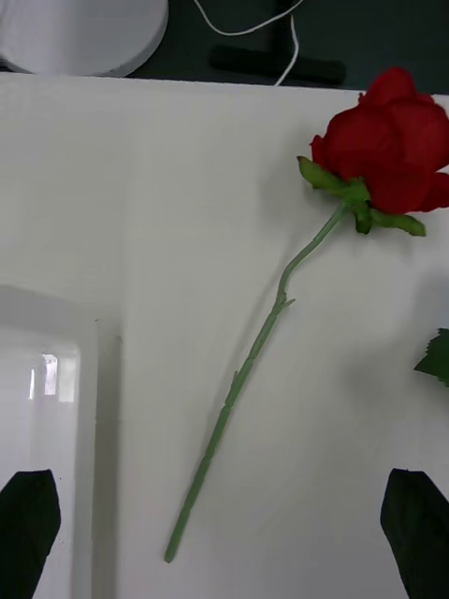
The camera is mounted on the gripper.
Give me the direct distance from point (x=79, y=562) to the red rose near (x=388, y=141).
[1] 302 millimeters
[2] 663 millimeters
[1]
need distance point (x=216, y=72) to point (x=409, y=242)
[1] 1044 millimeters
[2] 2274 millimeters
[3] 1541 millimeters
[4] 707 millimeters
[1]
Please compute the straight-line distance between point (x=188, y=393) and point (x=36, y=98).
[1] 228 millimeters
[2] 114 millimeters
[3] 81 millimeters
[4] 162 millimeters
[1]
